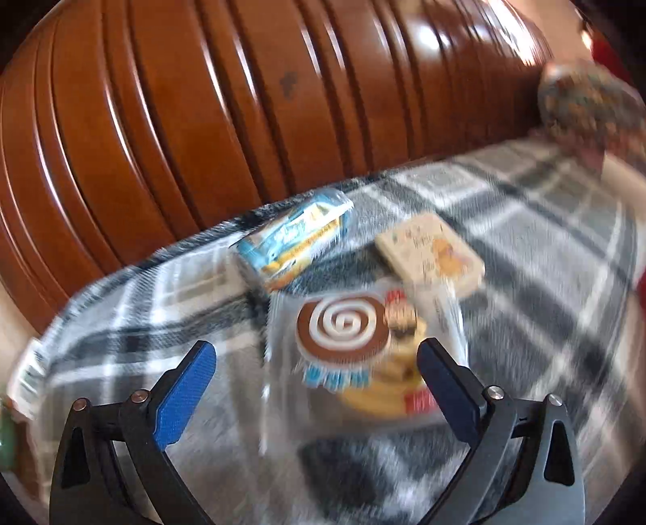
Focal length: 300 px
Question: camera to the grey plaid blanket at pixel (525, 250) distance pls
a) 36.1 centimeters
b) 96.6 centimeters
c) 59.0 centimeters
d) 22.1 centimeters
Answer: d) 22.1 centimeters

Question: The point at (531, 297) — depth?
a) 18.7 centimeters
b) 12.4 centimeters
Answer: a) 18.7 centimeters

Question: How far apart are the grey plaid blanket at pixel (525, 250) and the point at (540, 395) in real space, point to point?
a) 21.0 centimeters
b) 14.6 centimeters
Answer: b) 14.6 centimeters

